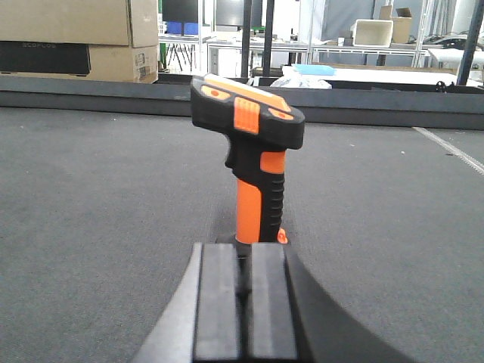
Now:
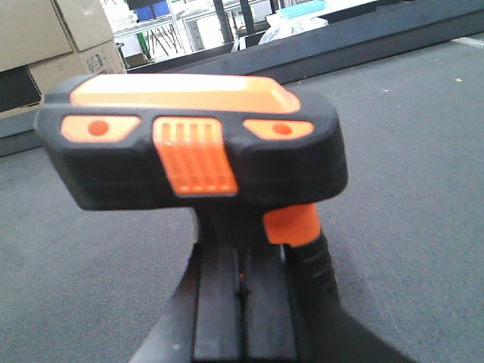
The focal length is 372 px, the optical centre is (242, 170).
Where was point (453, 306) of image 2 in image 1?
[340, 252]
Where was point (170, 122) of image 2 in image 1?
[241, 99]
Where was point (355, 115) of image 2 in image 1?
[325, 154]
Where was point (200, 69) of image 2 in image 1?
hidden
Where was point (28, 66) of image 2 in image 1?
[89, 45]
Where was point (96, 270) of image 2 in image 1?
[126, 194]
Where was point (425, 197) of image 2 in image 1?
[349, 206]
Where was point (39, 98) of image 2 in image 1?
[88, 72]
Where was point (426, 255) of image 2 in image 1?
[337, 230]
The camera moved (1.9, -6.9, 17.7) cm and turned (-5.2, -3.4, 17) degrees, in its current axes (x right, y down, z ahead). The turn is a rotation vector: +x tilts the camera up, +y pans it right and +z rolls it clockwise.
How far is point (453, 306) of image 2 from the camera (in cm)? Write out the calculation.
In image 1: (340, 252)
Lens distortion: small
Without the rotation = (340, 252) rotated by (5.2, 3.4, -17) degrees = (377, 183)
Shift in y = 183 - 306 = -123 px
Pixels from centre = 183 - 170 = 13 px
Depth = (focal length * move down - pixels from centre * move ahead) / shift = (372 * (-6.9) - 13 * 17.7) / (-123) = (-2566.8 - 230.1) / (-123) = -2796.9 / (-123) = 22.7 cm
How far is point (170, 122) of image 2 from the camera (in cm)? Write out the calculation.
In image 1: (241, 99)
Lens distortion: small
Without the rotation = (241, 99) rotated by (5.2, 3.4, -17) degrees = (237, 64)
Shift in x = 237 - 170 = 67 px
Pixels from centre = 237 - 242 = -5 px
Depth = (focal length * move right - pixels from centre * move ahead) / shift = (372 * 1.9 - (-5) * 17.7) / 67 = (706.8 - (-88.5)) / 67 = 795.3 / 67 = 11.9 cm
